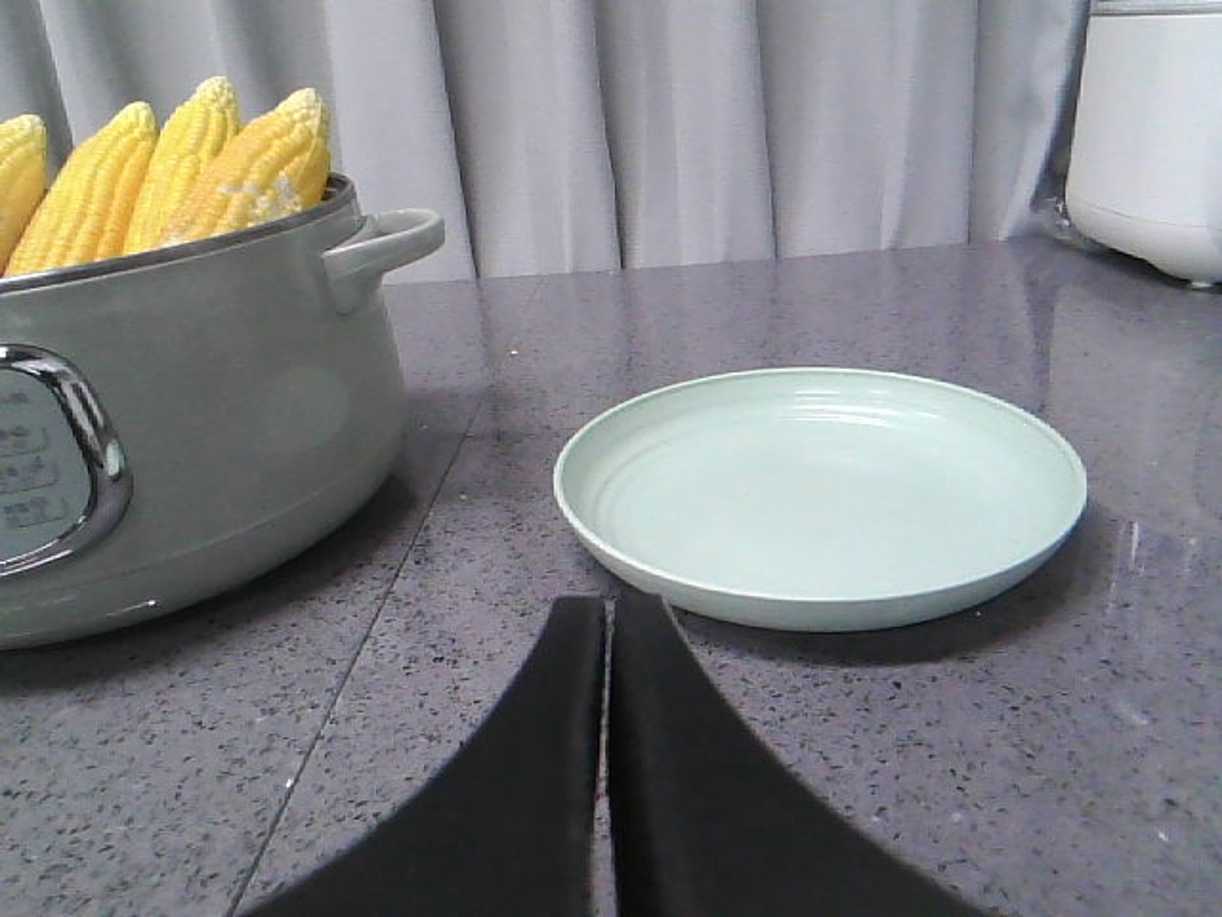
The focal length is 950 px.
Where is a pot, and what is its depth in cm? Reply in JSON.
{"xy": [201, 392], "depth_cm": 31.2}
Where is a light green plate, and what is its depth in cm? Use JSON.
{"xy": [766, 497], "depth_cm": 38.7}
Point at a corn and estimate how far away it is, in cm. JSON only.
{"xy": [201, 125], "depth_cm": 44.1}
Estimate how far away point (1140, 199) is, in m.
0.609
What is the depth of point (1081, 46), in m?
0.695
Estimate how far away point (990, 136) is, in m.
0.744
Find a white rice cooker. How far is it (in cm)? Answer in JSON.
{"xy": [1142, 186], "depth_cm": 60.5}
